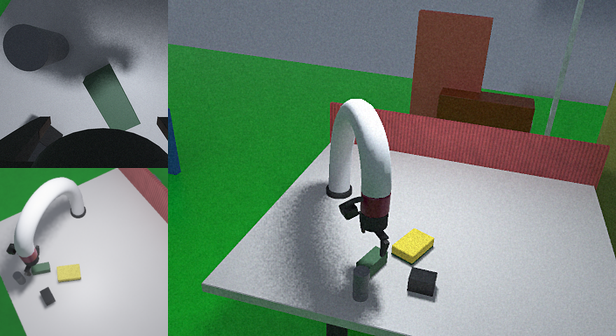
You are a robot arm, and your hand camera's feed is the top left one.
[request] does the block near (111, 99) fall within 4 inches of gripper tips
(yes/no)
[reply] yes
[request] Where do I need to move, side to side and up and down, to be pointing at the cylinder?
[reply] Move 2.4 inches to the left and 2.5 inches up to align with the cylinder.
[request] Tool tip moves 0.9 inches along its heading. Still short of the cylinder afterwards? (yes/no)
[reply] no
